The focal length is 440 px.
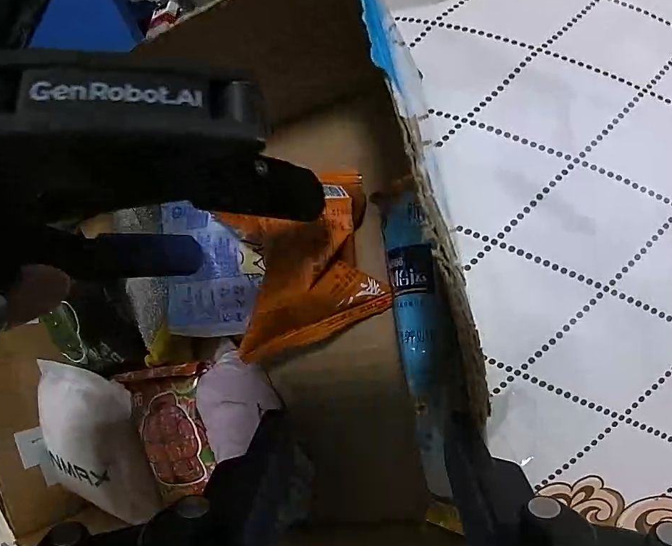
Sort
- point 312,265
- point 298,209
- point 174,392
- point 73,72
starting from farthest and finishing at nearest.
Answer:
1. point 174,392
2. point 312,265
3. point 298,209
4. point 73,72

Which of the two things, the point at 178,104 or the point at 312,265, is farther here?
the point at 312,265

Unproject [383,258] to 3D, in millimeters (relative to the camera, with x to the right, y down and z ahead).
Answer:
(24, -8, 220)

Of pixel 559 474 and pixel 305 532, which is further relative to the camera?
pixel 305 532

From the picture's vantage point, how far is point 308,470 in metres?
0.23

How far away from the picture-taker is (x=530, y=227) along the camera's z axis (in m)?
0.21

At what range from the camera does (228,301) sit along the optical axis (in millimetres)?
217

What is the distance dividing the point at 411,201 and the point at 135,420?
0.21 meters

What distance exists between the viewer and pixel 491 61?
0.705ft

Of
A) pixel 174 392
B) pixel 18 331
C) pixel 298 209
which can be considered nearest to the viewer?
pixel 298 209

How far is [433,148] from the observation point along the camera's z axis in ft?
0.74

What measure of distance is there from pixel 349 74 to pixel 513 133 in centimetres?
9.0

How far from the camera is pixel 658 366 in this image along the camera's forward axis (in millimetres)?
176

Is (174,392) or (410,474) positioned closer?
(410,474)

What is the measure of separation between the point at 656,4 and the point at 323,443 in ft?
1.09

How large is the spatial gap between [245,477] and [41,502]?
1.034 feet

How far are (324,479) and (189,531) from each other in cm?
18.2

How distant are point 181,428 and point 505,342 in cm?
18.9

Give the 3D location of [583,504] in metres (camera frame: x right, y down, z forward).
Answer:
(0.133, 0.124, 0.185)

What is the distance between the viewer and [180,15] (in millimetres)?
711

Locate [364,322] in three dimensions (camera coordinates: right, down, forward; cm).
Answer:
(1.5, 2.6, 22.7)

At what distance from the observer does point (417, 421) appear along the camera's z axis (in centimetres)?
19.8

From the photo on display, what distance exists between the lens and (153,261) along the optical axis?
17.4 centimetres
